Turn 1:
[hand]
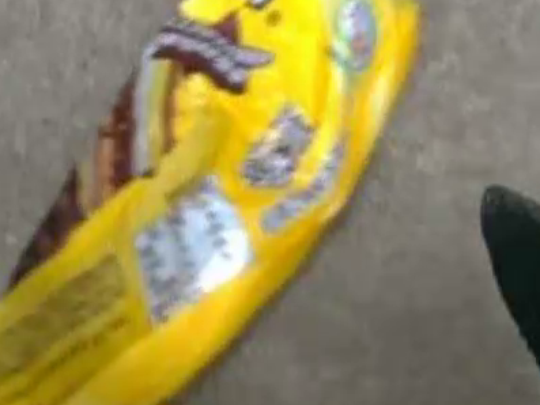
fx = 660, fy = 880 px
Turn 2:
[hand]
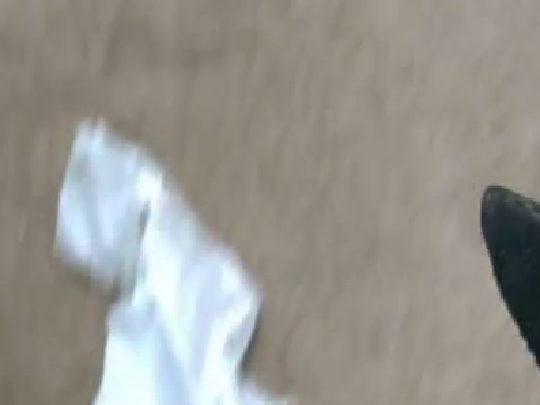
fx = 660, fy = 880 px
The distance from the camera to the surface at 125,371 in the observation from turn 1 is 0.16 m.
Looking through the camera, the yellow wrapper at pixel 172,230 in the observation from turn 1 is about 0.17 m away.
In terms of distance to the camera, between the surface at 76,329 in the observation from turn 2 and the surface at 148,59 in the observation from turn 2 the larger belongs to the surface at 148,59 in the observation from turn 2.
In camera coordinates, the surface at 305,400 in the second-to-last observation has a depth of 0.19 m.
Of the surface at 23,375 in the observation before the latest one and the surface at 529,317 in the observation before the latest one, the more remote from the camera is the surface at 23,375 in the observation before the latest one.
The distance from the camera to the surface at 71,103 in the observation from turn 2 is 0.27 m.
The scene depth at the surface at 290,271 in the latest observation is 0.26 m.
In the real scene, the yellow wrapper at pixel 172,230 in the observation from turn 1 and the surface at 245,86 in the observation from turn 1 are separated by 0.04 m, point to point.
